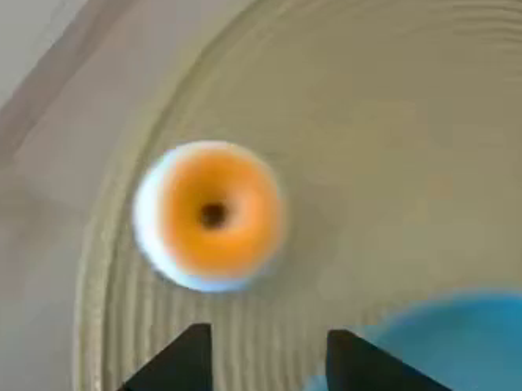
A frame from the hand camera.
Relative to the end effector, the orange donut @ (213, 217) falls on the left.
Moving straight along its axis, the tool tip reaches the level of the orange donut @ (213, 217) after 6.2 cm.
